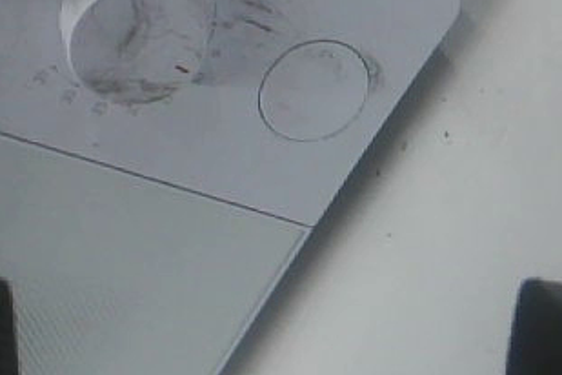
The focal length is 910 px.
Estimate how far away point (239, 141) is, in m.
0.280
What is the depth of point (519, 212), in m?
0.255
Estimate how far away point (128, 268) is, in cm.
29.7
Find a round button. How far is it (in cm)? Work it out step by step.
Location: (315, 91)
Endpoints: (260, 91), (368, 91)
Size in pixels = 368 - 260 = 108 px
True size: about 3.5 cm
Depth = focal length * true size / size in pixels = 910 * 3.5 / 108 = 29.5 cm
